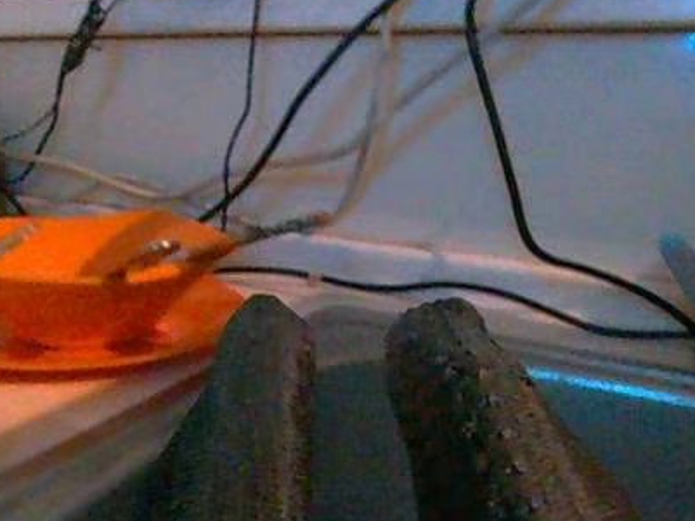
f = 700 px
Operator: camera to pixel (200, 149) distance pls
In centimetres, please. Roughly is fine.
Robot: Pixel (200, 149) sits about 59 centimetres away.
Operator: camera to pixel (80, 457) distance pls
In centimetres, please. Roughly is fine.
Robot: Pixel (80, 457) sits about 29 centimetres away.
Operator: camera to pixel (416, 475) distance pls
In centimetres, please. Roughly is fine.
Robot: Pixel (416, 475) sits about 8 centimetres away.
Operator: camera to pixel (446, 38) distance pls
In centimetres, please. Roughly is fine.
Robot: Pixel (446, 38) sits about 48 centimetres away.
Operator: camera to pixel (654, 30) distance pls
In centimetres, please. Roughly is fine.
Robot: Pixel (654, 30) sits about 43 centimetres away.
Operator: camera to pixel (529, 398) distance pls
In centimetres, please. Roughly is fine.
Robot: Pixel (529, 398) sits about 7 centimetres away.
